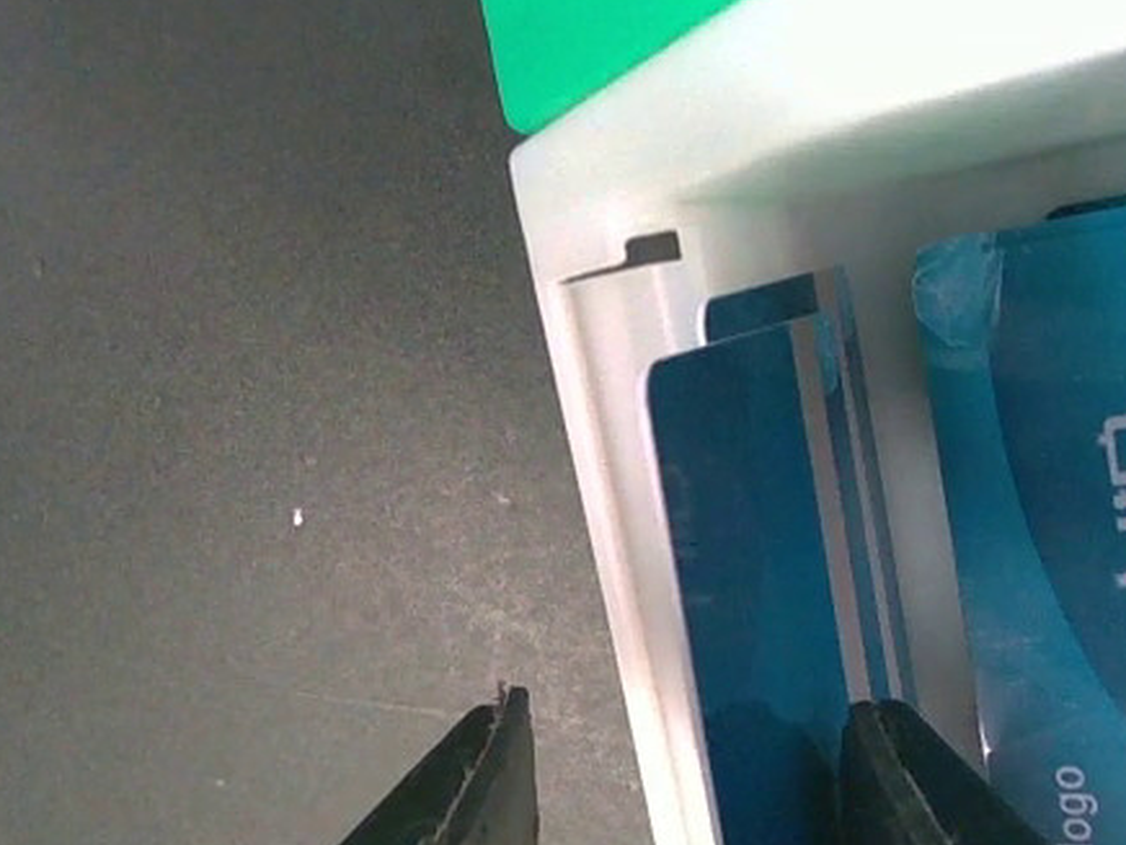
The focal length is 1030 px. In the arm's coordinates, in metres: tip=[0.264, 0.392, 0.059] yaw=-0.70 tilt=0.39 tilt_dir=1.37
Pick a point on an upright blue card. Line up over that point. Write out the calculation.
Upright blue card: pixel (750, 657)
Where the gripper would land: (721, 759)
Offset right in the image: about 0.002 m
Offset up in the image: about 0.011 m
Image right, in the arm's axes = (cos(yaw), sin(yaw)) = (cos(-0.70), sin(-0.70)) = (0.765, -0.644)
Image up, in the arm's axes = (-sin(yaw), cos(yaw)) = (0.644, 0.765)
Move = offset right * image right + offset up * image up = 0.002 * (0.765, -0.644) + 0.011 * (0.644, 0.765) = (0.009, 0.007) m
New position = tip + move = (0.264, 0.392) + (0.009, 0.007) = (0.273, 0.399) m
Length of the move = sqrt(0.009^2 + 0.007^2) = 0.011 m
Lined up already (within 0.02 m)? 0.011 < 0.02, so yes
